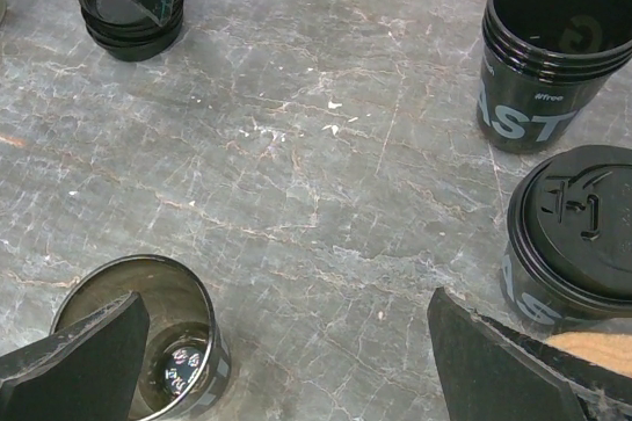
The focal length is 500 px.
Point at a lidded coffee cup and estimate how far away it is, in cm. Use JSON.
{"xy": [609, 240], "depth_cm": 23.2}
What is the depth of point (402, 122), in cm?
40.0
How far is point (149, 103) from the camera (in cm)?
44.6
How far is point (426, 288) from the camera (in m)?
0.34
